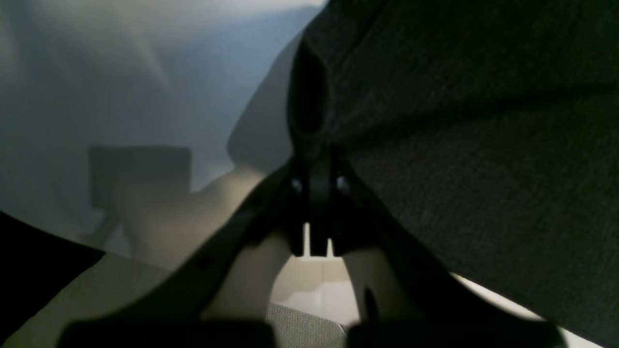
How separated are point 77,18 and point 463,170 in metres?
0.197

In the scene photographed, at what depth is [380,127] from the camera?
0.424 ft

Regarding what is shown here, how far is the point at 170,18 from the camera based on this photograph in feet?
0.384

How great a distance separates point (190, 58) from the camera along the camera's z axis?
121 mm

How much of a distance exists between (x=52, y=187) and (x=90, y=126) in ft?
0.123

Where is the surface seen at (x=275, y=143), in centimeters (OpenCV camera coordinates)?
(-1.9, -1.6, 13.0)

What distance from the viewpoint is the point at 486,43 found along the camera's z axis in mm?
122

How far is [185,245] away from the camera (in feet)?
0.453

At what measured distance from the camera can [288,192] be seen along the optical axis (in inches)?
3.46

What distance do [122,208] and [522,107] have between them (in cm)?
20.8

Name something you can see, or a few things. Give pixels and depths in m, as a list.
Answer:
- t-shirt [483,121]: 0.131 m

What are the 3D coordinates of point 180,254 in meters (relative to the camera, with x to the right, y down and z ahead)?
(-0.071, 0.041, 0.139)

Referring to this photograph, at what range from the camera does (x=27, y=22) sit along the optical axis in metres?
0.115

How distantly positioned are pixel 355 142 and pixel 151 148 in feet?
0.326

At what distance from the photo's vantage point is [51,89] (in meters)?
0.120
